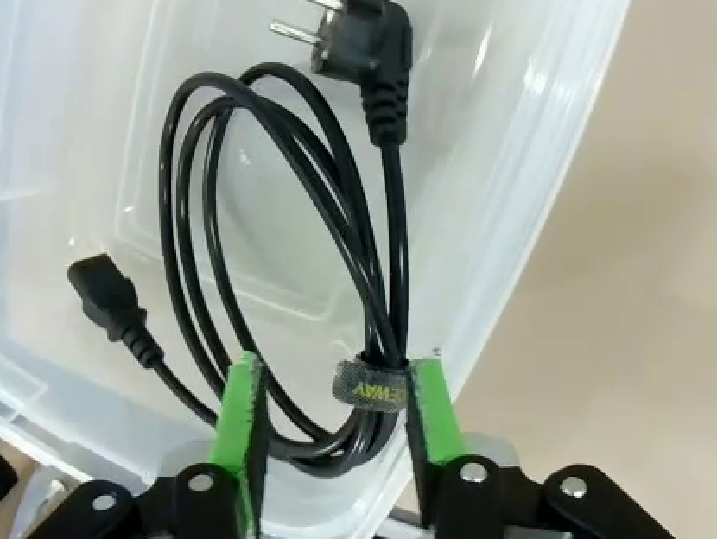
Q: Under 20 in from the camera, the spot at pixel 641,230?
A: yes
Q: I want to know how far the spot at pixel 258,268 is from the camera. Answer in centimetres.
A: 28.7 cm
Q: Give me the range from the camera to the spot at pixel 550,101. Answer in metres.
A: 0.143 m
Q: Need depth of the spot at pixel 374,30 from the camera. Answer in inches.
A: 7.6 in
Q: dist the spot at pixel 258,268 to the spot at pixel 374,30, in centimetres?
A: 13.2 cm
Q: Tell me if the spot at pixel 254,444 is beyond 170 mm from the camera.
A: no
